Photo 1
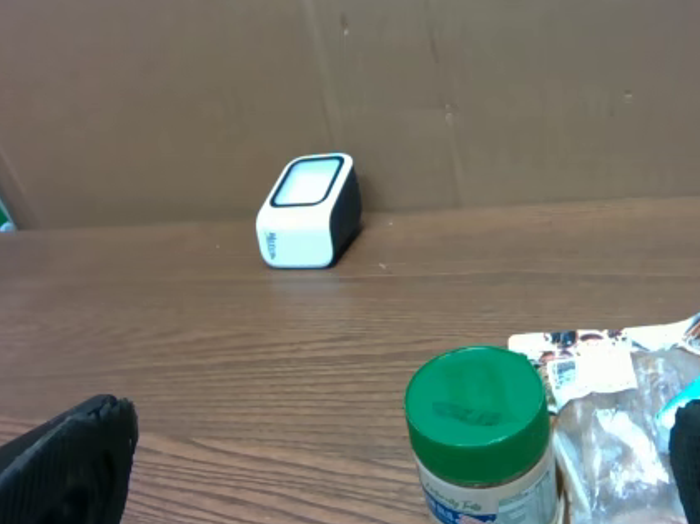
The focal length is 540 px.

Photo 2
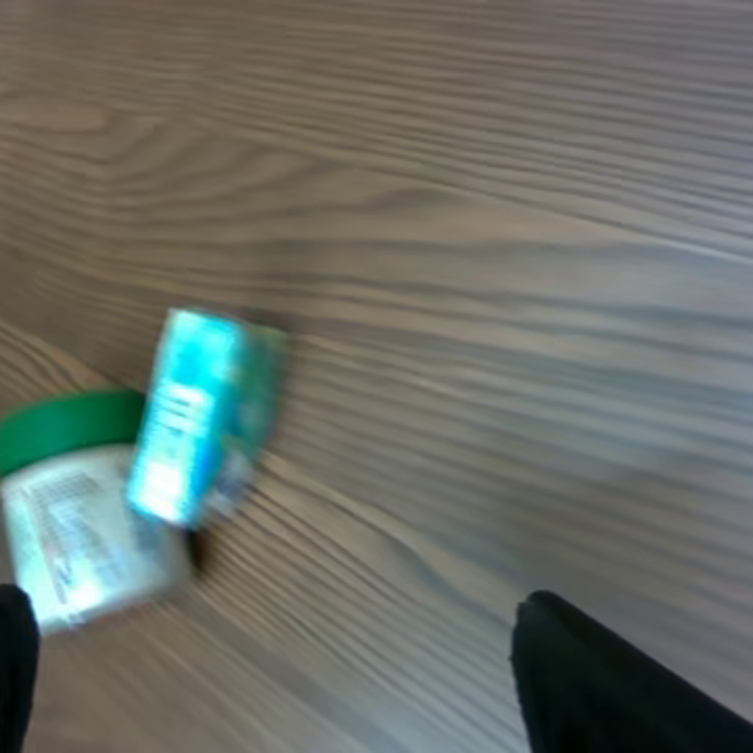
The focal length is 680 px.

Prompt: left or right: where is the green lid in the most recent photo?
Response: left

